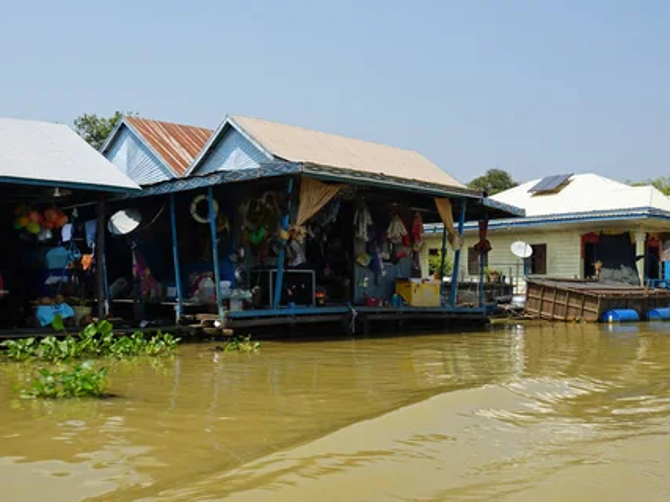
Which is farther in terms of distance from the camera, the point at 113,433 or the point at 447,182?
the point at 447,182

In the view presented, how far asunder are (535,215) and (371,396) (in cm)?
1925

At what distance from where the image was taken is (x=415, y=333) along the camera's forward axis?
51.3 feet

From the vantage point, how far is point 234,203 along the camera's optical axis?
1450cm

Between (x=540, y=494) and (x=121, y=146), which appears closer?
(x=540, y=494)

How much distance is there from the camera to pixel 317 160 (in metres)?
15.5

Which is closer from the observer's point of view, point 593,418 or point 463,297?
point 593,418

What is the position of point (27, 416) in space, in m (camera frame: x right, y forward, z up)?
(-2.39, 6.07, -1.29)

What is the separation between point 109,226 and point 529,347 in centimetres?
793

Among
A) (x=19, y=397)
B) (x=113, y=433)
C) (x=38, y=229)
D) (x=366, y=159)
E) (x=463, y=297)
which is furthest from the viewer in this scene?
(x=463, y=297)

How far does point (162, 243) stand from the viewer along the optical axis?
1516cm

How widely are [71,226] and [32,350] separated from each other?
11.9ft

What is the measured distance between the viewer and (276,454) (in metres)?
4.99

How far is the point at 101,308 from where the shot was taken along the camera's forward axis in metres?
12.2

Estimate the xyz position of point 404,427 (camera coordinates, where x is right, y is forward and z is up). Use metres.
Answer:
(0.53, 5.84, -1.36)

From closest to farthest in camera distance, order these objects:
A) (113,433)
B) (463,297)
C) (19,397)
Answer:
(113,433) < (19,397) < (463,297)

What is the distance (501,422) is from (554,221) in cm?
1925

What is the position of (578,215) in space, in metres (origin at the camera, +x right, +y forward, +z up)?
(7.74, 23.71, 1.12)

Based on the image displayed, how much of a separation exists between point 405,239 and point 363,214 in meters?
1.67

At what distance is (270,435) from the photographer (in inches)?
220

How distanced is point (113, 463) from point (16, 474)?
53 cm

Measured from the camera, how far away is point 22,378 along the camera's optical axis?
8148 millimetres

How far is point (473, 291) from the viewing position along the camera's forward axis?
21094mm
